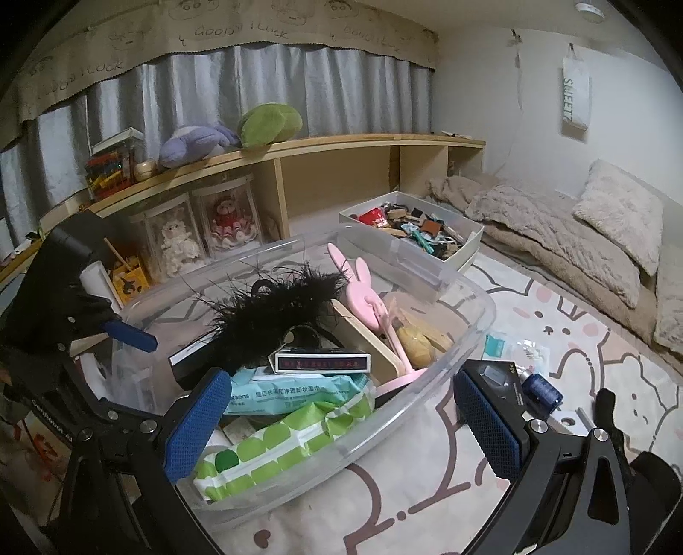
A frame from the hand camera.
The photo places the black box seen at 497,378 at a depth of 35 cm.
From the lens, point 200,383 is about 9 cm away.
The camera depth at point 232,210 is 66 cm.
